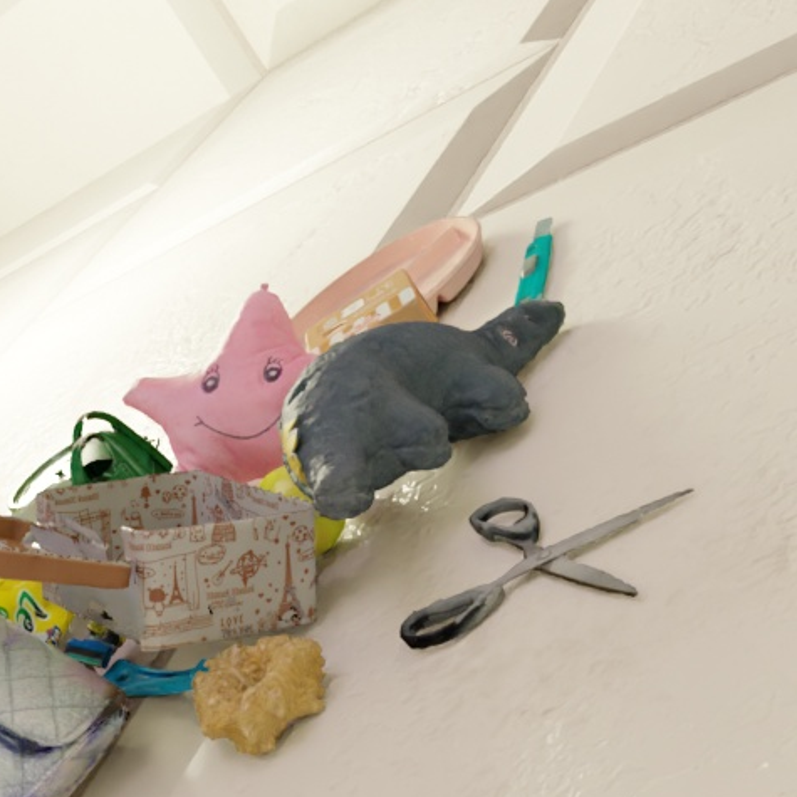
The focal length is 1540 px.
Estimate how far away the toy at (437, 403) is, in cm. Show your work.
Endpoints: (289, 463), (564, 307)
Physical size: about 20.8 cm
Size in the image = sqrt((564 - 289)^2 + (463 - 307)^2) = 316 px
Distance from the camera = focal length * physical size / size in the image = 1540 * 20.8 / 316 = 101.4 cm
